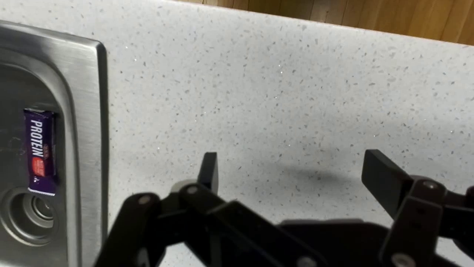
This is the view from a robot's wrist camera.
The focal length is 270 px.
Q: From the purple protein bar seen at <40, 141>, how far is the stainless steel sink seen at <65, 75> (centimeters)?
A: Looks like 8.2 cm.
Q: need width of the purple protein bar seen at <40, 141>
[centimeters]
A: I'd estimate 2.8 cm.
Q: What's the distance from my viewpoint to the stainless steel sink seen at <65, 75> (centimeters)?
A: 25.0 cm, roughly.
